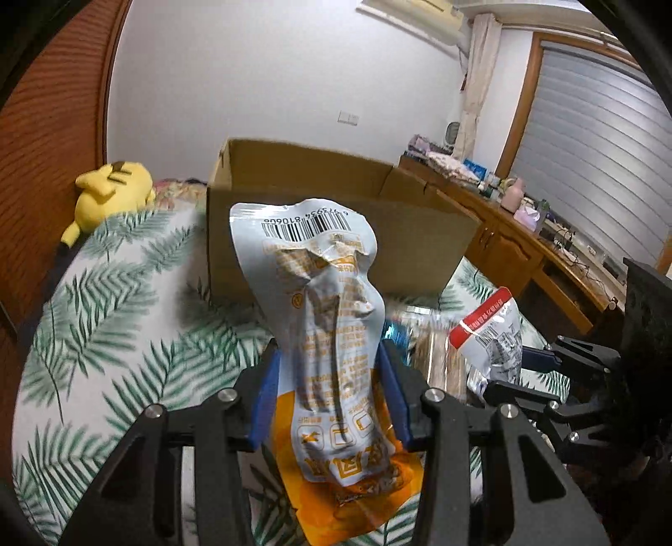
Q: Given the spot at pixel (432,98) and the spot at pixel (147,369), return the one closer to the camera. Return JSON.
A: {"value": "spot at pixel (147,369)"}
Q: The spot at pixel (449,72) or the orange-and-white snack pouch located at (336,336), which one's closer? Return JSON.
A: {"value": "orange-and-white snack pouch located at (336,336)"}
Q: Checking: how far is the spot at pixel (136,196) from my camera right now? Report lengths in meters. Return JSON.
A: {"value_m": 0.709}
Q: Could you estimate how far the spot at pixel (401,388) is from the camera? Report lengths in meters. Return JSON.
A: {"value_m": 0.083}
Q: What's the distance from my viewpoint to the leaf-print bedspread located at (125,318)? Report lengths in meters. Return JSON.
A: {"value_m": 0.187}
